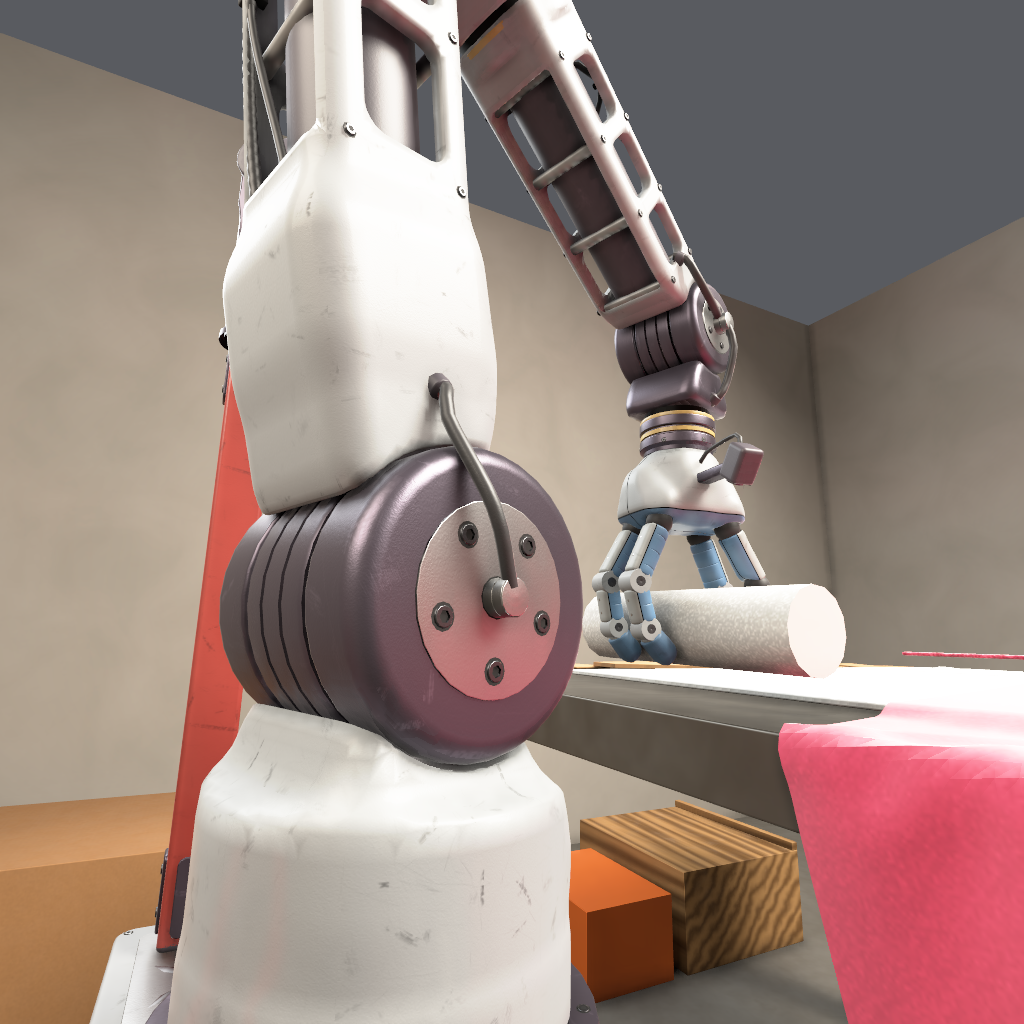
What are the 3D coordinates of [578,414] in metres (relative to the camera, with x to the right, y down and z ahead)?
(0.295, -0.432, 2.638)

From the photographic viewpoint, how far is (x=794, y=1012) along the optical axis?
49.81 inches

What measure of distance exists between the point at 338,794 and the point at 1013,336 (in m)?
3.365

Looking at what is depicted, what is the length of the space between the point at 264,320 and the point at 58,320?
2091 mm

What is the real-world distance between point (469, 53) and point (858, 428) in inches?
132.07

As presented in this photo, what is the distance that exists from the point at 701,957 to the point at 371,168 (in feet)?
5.764

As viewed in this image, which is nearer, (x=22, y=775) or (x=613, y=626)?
(x=613, y=626)

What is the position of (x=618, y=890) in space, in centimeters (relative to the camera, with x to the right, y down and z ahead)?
(25.5, 90.6, 142.5)

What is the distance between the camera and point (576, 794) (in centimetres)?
231.2

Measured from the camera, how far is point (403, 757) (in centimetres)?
20.3

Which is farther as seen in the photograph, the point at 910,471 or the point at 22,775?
the point at 910,471

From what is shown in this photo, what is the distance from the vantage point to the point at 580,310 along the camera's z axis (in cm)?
274.8

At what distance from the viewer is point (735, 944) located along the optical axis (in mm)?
1469

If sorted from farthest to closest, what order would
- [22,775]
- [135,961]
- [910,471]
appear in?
[910,471], [22,775], [135,961]

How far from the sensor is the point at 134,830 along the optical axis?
1265mm

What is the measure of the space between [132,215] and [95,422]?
719 millimetres

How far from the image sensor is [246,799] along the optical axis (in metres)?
0.210

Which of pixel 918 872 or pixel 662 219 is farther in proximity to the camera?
pixel 662 219

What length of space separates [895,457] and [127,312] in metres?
3.338

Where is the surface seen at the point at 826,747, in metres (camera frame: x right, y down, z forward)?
(0.159, 0.119, 0.301)

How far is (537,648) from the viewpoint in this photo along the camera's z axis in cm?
24.4

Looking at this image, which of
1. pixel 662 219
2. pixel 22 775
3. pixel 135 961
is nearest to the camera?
pixel 135 961

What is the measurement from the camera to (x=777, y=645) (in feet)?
1.144
